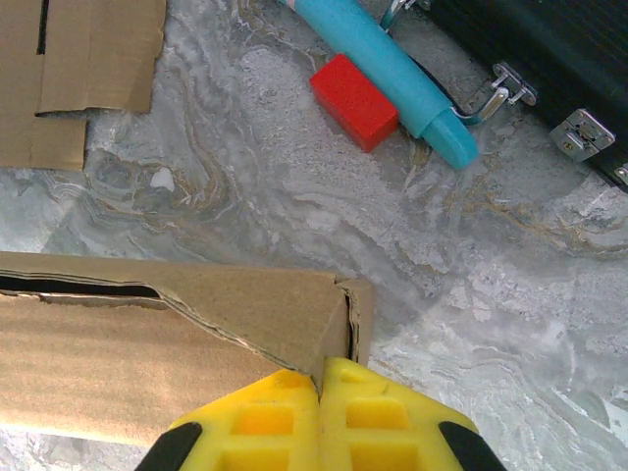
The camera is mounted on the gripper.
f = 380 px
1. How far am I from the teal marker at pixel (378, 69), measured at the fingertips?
about 22.0 cm
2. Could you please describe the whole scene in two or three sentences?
The photo looks down on a grey, marble-patterned surface, with yellow gripper fingers at the bottom next to a brown cardboard box. Towards the top are a red block beside a teal marker, and a black case with silver metal latches at the top right. More brown cardboard lies at the top left.
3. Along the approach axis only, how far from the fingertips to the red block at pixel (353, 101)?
about 20.0 cm
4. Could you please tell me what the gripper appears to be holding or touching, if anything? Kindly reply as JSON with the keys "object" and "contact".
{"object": "brown cardboard box", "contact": "the fingertips appear to be at the edge of the box, near its corner"}
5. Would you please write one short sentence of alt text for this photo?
A yellow-fingered gripper reaches a cardboard box on a marbled grey surface, with a teal marker, a red block and a black case nearby.
